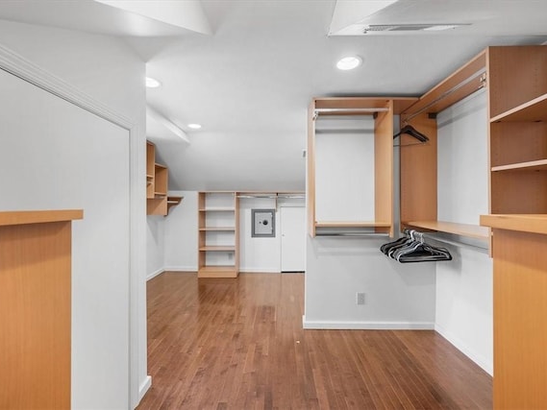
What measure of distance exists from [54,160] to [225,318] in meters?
2.68

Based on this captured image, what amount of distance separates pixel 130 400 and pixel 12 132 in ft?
5.75

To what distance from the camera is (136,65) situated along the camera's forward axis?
192cm

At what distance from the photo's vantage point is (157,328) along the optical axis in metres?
3.06

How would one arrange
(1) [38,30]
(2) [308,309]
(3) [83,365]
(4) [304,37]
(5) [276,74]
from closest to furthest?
(1) [38,30]
(3) [83,365]
(4) [304,37]
(5) [276,74]
(2) [308,309]

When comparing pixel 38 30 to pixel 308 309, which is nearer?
pixel 38 30

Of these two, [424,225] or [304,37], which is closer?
[304,37]

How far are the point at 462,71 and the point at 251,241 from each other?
4.54 metres

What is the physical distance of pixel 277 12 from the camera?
151 centimetres

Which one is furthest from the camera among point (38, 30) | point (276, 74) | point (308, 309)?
point (308, 309)

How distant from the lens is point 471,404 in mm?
1856

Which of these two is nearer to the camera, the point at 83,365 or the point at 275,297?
the point at 83,365

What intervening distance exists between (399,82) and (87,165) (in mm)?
2493

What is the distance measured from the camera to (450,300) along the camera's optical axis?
270cm

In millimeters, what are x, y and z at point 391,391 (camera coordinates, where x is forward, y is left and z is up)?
(1990, -868, -1365)

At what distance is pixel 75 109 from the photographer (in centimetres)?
136

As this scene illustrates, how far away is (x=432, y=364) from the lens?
2.31 m

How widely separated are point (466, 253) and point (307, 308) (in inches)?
65.2

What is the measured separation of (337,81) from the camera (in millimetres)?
2433

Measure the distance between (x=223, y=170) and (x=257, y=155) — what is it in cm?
81

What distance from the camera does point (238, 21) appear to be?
62.2 inches

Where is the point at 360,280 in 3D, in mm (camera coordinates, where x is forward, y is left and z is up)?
(3016, -972, -840)

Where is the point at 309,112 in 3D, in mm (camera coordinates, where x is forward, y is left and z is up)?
(2904, -381, 984)
